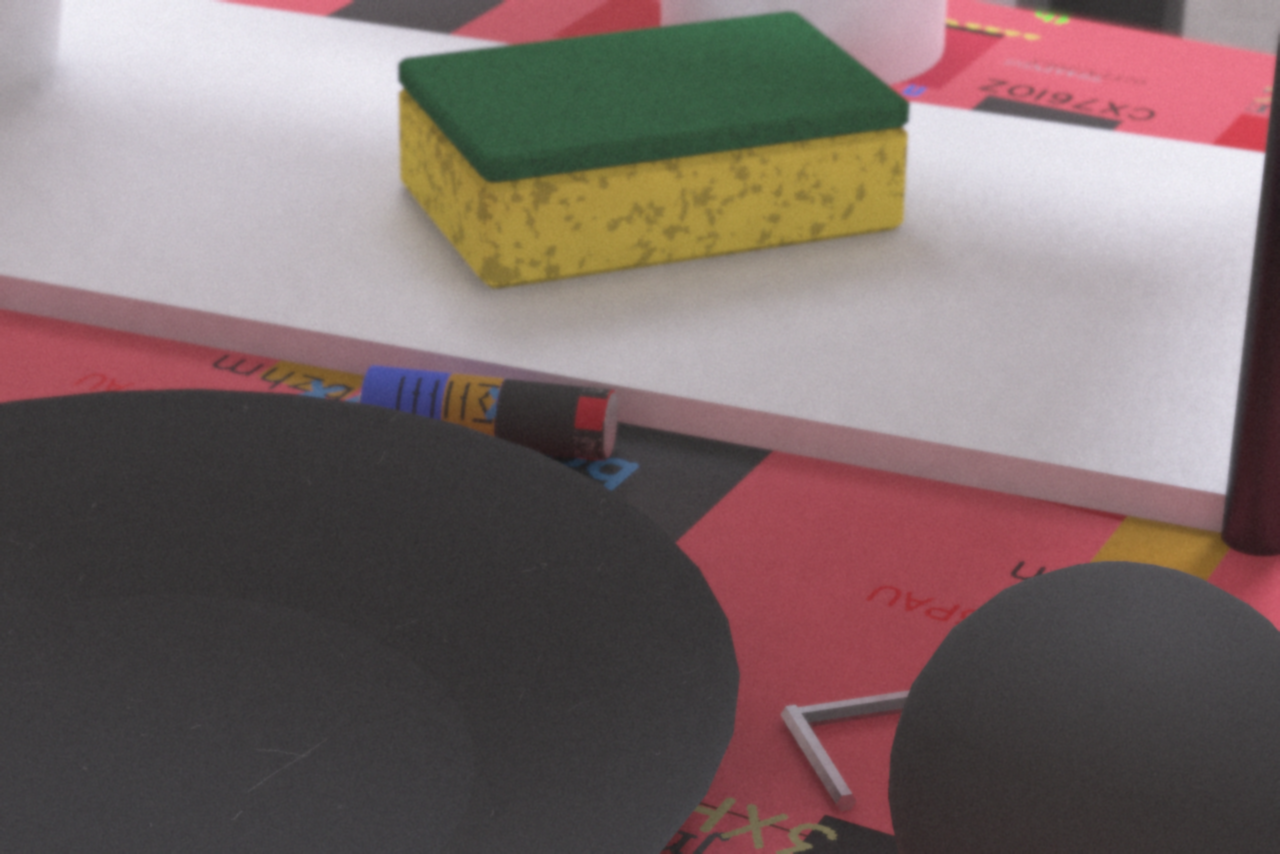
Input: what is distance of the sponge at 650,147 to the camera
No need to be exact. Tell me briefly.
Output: Depth: 66 cm.
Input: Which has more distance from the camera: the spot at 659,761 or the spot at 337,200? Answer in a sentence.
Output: The more distant is the spot at 337,200.
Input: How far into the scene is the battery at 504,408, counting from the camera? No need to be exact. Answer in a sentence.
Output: It's roughly 61 cm from the lens.
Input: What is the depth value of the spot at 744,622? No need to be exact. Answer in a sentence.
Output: The camera is 56 cm from the spot at 744,622.
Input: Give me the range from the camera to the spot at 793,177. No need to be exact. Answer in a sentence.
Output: I'd say 68 cm.
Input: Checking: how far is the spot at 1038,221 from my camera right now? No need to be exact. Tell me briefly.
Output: 70 cm from the camera.
